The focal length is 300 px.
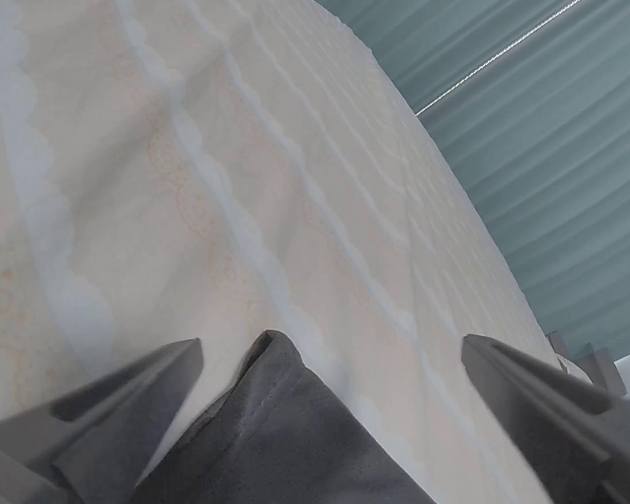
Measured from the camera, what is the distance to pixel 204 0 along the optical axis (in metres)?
0.198

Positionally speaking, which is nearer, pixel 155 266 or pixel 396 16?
pixel 155 266

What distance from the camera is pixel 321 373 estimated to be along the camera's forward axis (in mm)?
133

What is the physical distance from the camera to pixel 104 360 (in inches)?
2.92

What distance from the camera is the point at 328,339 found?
0.478ft

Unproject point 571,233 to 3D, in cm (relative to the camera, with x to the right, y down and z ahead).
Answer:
(114.9, -3.9, 107.1)

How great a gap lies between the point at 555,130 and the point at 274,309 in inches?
54.58

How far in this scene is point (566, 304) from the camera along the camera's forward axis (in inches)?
47.61

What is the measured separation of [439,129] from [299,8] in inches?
36.21

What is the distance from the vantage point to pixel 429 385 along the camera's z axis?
194mm

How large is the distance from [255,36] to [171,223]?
236 mm

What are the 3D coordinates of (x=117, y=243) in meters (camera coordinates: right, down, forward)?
(-0.066, -0.001, 0.090)

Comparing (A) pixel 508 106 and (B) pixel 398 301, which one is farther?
(A) pixel 508 106

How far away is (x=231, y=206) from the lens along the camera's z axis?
0.135 metres

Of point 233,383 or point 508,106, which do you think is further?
point 508,106

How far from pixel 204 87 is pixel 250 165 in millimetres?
57

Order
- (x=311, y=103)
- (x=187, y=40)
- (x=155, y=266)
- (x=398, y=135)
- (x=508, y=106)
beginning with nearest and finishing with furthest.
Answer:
1. (x=155, y=266)
2. (x=187, y=40)
3. (x=311, y=103)
4. (x=398, y=135)
5. (x=508, y=106)

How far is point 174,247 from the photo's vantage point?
10.6 centimetres

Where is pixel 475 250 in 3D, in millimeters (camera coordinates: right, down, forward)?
(319, 5, 549)

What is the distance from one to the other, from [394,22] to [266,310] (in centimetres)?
140.4

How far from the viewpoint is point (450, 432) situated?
18.9 centimetres

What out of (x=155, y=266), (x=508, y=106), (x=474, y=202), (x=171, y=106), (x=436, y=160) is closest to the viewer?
(x=155, y=266)

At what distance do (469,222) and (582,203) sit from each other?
86.7 centimetres
